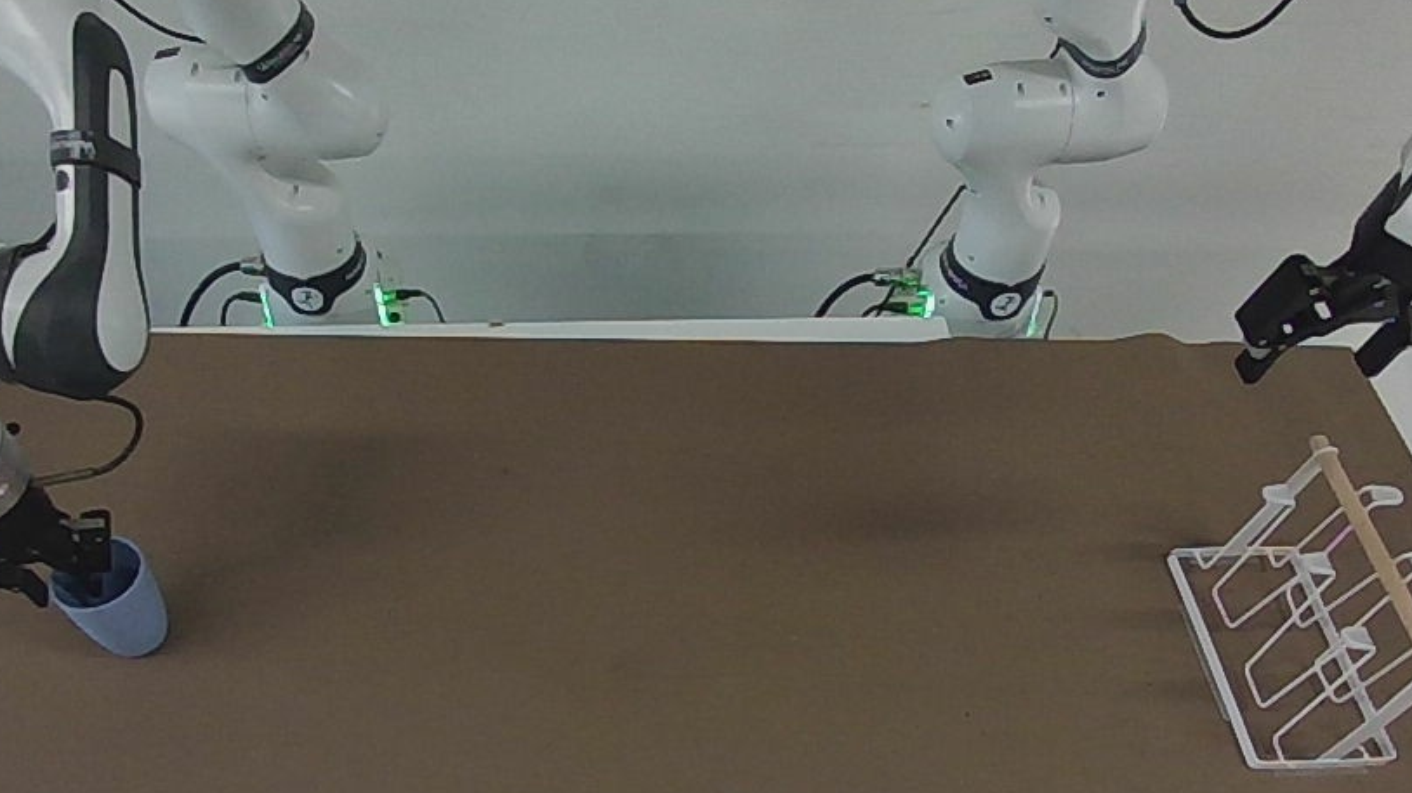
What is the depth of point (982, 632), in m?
1.02
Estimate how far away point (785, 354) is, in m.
1.24
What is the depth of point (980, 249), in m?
1.26
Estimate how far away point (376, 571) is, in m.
1.05
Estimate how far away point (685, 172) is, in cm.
178.9
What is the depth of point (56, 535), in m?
0.85
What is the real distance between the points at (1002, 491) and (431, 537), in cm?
59.1
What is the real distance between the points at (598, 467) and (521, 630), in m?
0.21
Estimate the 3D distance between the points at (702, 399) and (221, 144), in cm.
57.2
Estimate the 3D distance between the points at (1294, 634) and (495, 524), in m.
0.78
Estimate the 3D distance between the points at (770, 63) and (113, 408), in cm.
107.6
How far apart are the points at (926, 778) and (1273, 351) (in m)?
0.44
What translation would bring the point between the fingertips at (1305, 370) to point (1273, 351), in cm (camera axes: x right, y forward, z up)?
-4.9, -4.6, 0.5
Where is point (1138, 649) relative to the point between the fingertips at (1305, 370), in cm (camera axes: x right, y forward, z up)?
0.2, 25.6, -22.2
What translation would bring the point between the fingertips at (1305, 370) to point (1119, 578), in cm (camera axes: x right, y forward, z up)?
0.5, 30.2, -15.6
